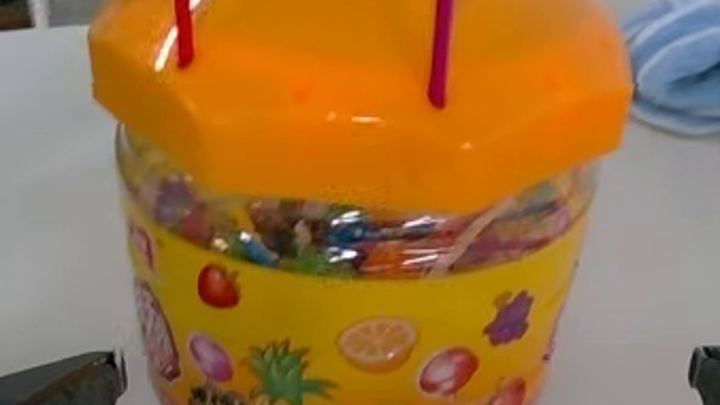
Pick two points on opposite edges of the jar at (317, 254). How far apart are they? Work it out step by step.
Actual size ≈ 12.3 cm
Endpoints: (135, 288), (589, 204)
Apparent size = √((589 - 135)² + (288 - 204)²) = 462 px
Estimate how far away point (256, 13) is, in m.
0.182
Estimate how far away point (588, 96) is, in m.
0.183
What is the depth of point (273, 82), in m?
0.173
